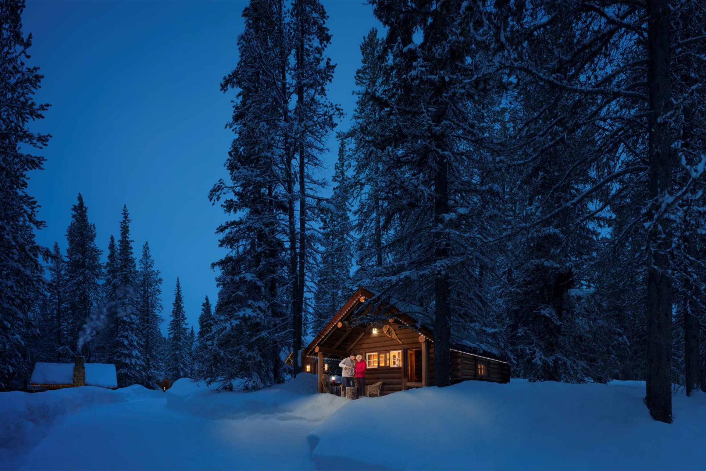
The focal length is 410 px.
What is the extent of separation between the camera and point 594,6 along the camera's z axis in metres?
8.35

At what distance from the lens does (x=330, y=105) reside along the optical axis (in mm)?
21859

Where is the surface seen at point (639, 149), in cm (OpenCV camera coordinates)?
(728, -218, 1038)

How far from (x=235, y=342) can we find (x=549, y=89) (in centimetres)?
1738

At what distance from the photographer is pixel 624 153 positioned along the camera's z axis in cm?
984

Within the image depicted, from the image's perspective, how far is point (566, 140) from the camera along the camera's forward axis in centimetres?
1009

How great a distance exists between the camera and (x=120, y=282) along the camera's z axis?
40.1 m

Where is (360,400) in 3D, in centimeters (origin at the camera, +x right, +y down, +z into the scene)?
(24, 501, 1240)

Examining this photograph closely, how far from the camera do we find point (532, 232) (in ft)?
33.8

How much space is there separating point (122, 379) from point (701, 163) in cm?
4394

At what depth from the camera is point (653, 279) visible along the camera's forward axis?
8.12 meters

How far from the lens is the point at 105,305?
129 feet

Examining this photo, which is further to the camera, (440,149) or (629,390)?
(440,149)

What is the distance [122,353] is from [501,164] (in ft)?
128

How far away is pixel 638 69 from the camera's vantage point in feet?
30.8

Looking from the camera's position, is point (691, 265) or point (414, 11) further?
point (414, 11)

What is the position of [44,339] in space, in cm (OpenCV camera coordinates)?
(-3362, 1127, 4441)

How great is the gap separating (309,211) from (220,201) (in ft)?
16.0

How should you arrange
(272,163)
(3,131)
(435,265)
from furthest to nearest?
(272,163) > (3,131) > (435,265)

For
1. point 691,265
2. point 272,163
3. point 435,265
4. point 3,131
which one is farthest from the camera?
point 272,163

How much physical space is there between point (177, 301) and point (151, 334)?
9292 millimetres

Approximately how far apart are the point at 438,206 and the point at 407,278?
268 cm

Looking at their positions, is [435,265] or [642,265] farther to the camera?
[435,265]
